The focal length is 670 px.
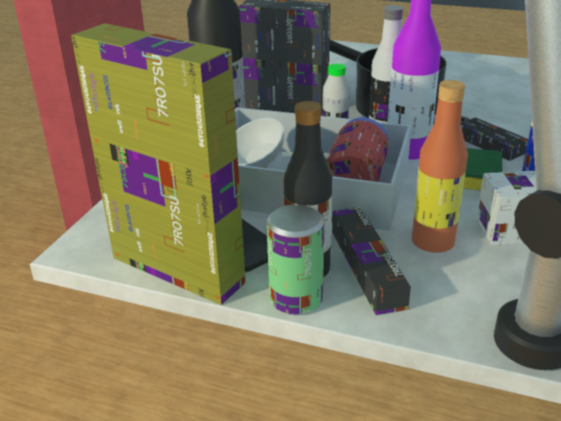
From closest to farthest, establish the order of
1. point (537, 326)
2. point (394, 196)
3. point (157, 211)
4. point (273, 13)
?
point (537, 326) < point (157, 211) < point (394, 196) < point (273, 13)

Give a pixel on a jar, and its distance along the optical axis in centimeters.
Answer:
(359, 150), 97.6 centimeters

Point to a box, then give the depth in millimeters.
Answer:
[284, 53], 1246 millimeters

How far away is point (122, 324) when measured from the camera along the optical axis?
2.189 m

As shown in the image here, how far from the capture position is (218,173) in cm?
74.4

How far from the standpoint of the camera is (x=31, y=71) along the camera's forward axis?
214.8 cm

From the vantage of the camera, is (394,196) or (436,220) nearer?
(436,220)

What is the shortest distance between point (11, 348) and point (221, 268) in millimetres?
1552

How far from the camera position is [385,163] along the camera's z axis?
1.127 meters

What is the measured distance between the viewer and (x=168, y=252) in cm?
84.0

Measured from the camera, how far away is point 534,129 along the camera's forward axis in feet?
2.104

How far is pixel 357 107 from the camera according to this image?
1.319m

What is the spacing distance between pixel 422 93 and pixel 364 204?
0.808 feet

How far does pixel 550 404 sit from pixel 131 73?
5.317 ft

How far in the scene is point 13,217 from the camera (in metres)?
2.754

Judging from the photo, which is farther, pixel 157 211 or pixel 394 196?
pixel 394 196

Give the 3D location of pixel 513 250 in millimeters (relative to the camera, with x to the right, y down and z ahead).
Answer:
(318, 55, 916)

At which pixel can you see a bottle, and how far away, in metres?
(336, 93), 1.166 metres

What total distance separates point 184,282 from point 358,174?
0.309 metres

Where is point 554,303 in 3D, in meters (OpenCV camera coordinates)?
(0.286, 0.097, 0.698)
